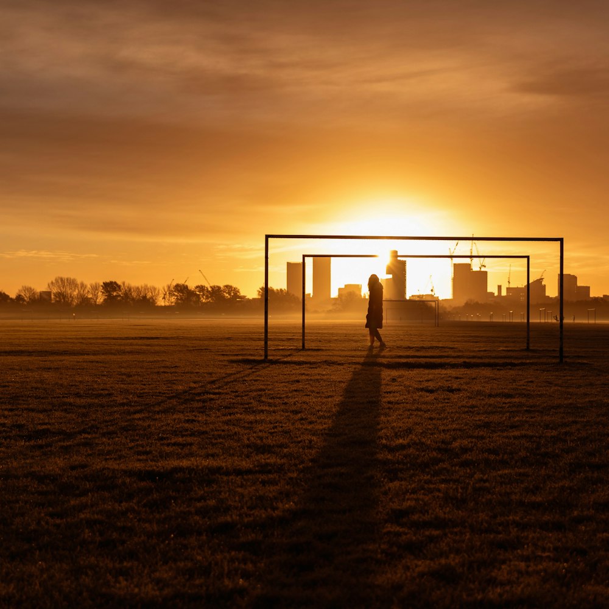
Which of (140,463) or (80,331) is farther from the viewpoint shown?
(80,331)

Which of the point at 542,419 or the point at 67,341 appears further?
the point at 67,341

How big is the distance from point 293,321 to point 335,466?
52875 mm

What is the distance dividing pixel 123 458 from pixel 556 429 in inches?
187

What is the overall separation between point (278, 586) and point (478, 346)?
20058mm

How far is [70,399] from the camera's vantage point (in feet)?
32.7

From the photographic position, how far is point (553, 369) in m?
14.1

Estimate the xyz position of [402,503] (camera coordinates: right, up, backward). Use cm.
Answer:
(69, -140, -467)

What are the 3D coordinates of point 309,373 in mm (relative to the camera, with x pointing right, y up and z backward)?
(106, -1405, -13609)

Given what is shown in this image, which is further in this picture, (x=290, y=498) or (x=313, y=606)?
(x=290, y=498)

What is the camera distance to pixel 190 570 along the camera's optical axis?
143 inches

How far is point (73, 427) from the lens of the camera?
25.3ft

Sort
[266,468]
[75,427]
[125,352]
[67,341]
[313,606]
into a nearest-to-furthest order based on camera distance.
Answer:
[313,606]
[266,468]
[75,427]
[125,352]
[67,341]

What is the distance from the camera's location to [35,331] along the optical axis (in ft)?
123

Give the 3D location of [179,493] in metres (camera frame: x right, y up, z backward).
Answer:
(-0.94, -1.43, -5.00)

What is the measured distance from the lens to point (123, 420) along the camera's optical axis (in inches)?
321

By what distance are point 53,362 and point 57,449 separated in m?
10.6

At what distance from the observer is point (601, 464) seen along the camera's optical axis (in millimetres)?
5875

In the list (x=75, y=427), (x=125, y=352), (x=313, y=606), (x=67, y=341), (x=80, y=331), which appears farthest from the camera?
(x=80, y=331)

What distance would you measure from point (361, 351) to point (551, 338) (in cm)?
1255

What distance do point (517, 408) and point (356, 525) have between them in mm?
5356

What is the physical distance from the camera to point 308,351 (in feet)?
64.8

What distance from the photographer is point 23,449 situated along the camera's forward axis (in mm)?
6508
